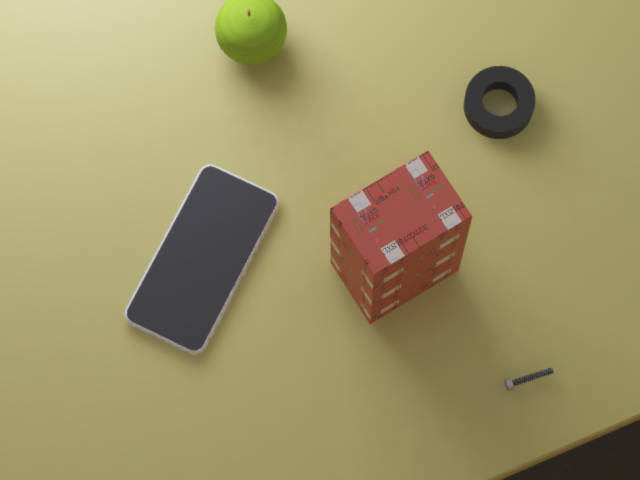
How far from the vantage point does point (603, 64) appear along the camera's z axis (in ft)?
5.13

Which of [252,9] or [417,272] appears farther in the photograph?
[252,9]

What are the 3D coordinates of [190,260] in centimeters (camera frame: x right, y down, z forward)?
(-11.1, 1.8, 150.9)

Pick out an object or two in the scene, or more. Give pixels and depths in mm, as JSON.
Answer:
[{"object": "phone", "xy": [202, 259], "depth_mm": 1509}]

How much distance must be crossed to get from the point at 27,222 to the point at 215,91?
0.20m

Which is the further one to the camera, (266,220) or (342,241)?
(266,220)

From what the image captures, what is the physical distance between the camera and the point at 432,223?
4.441 feet

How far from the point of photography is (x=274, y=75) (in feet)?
5.13

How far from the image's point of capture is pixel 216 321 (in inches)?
58.84

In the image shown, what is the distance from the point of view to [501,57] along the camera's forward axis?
1.57 metres

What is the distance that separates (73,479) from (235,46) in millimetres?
395

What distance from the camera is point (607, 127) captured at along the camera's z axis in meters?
1.55

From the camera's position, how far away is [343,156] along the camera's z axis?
1542 millimetres

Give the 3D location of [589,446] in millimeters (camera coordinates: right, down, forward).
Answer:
(356, 273, 2319)

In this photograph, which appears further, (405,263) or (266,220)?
(266,220)

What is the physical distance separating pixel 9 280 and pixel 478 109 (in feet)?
1.42

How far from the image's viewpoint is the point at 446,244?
1391mm

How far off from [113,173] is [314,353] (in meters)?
0.24
